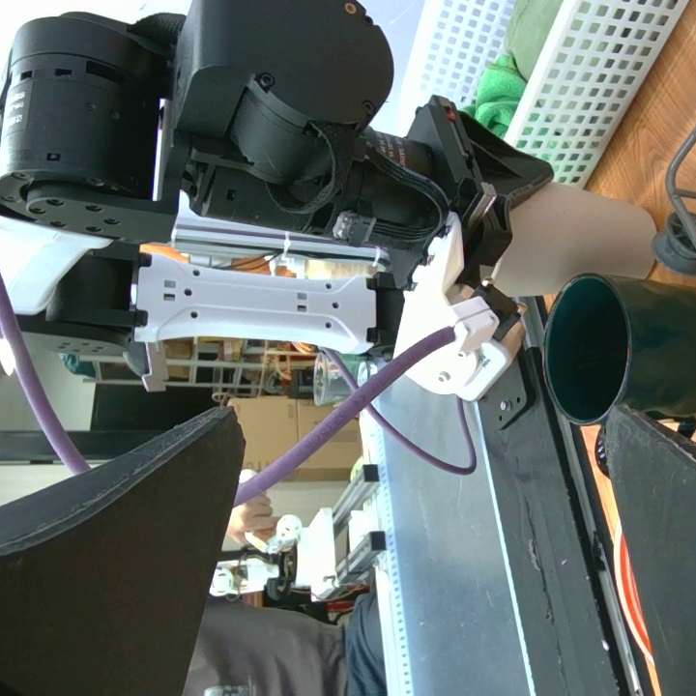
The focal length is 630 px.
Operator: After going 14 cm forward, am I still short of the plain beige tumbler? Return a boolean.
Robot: True
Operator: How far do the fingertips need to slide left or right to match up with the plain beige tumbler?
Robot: 10.1 cm to the right
